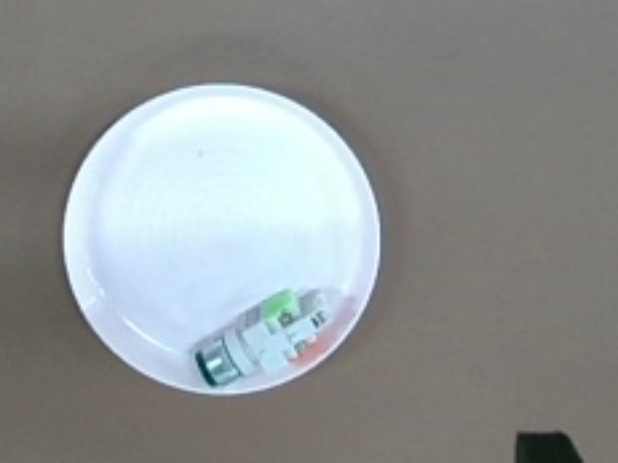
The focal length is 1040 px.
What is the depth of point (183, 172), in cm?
61.0
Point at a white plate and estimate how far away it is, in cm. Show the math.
Location: (223, 196)
Opposite edges: (65, 239), (378, 239)
Span in the image = 378 - 65 = 313 px
Actual span ≈ 18.3 cm
Depth = focal length · actual span / span in the image = 1040 · 18.3 / 313 = 60.8 cm
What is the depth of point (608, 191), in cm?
61.2
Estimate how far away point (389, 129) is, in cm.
61.0
